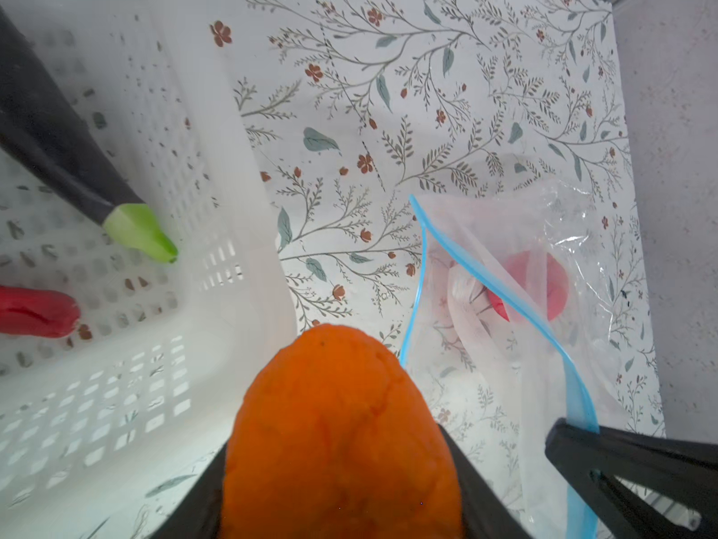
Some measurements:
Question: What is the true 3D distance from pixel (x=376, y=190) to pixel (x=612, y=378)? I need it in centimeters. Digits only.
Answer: 44.0

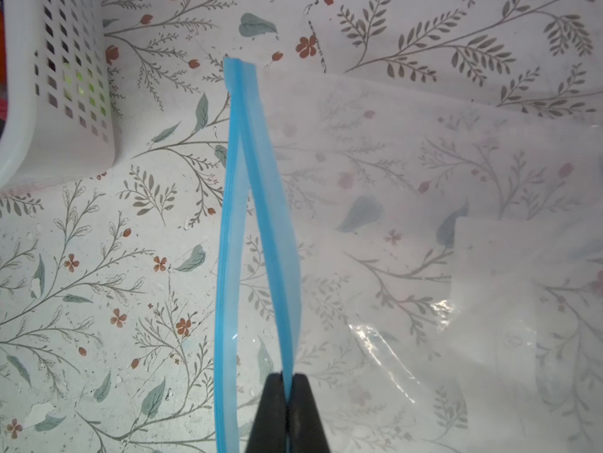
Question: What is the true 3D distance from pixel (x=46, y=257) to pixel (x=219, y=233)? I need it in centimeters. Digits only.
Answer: 16.1

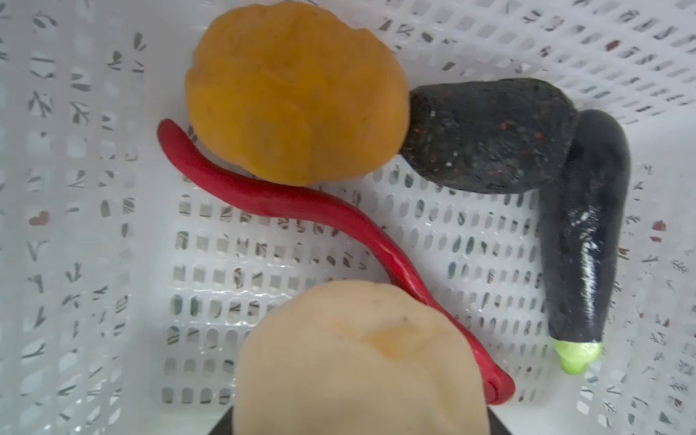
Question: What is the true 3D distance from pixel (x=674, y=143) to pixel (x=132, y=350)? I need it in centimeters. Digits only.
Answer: 31.9

